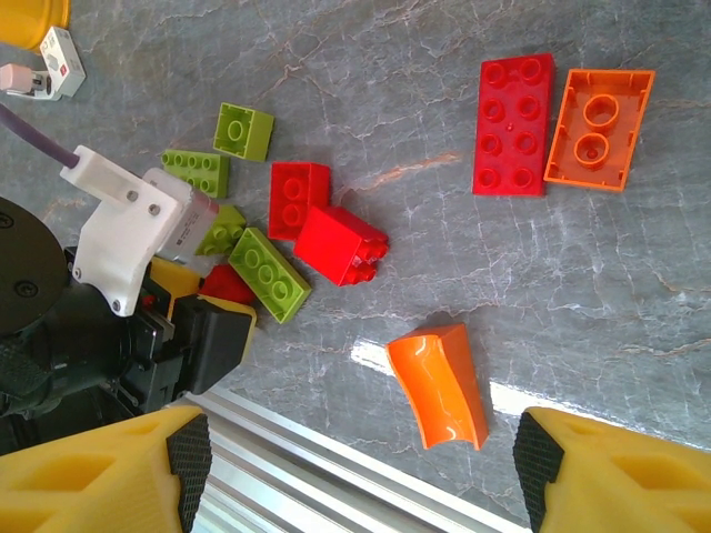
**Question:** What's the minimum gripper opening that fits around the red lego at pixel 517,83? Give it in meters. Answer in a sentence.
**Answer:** The width across the red lego at pixel 517,83 works out to 0.031 metres.

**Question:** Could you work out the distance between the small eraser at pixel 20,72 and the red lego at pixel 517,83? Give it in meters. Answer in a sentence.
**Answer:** The 3D distance between the small eraser at pixel 20,72 and the red lego at pixel 517,83 comes to 0.455 metres.

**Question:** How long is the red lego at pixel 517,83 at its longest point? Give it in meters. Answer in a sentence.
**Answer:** The overall length of the red lego at pixel 517,83 works out to 0.062 metres.

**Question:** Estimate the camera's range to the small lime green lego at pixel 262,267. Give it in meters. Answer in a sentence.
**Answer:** From the lens, the small lime green lego at pixel 262,267 is about 0.296 metres away.

